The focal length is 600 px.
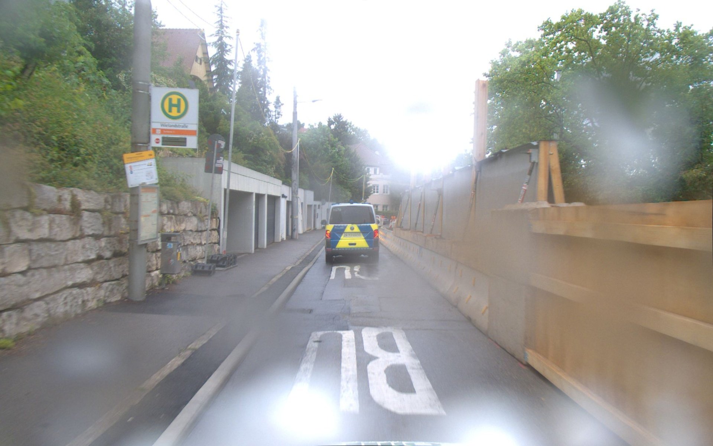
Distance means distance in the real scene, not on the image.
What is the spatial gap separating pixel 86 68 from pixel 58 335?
10585mm

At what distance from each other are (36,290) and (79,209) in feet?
5.53

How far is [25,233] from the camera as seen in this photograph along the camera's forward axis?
6982mm

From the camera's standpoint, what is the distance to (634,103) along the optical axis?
1124 inches

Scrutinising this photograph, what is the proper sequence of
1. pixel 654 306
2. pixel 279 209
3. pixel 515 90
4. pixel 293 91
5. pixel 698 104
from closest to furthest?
pixel 654 306
pixel 698 104
pixel 515 90
pixel 279 209
pixel 293 91

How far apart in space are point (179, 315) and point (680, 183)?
19705 mm

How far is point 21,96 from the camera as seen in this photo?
8.91 metres

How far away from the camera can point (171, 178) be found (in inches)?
585

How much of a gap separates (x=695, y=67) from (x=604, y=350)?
1779 cm

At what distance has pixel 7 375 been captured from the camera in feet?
16.4

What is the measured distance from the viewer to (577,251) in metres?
5.41

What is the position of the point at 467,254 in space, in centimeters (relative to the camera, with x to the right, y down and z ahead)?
(187, 58, 1062)

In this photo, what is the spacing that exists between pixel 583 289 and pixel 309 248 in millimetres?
21376

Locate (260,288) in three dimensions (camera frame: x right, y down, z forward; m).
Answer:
(-1.94, 1.25, 11.46)

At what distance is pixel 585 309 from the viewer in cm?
520

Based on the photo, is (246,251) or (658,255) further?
(246,251)

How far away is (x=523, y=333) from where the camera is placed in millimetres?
6604

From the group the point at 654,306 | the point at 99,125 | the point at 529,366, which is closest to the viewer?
the point at 654,306

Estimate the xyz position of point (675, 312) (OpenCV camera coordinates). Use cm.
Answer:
(189, 53, 362)

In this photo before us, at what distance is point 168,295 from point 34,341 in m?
3.58

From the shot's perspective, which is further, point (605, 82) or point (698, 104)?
point (605, 82)

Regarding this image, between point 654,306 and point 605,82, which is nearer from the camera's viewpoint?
point 654,306

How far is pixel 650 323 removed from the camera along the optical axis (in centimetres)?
409
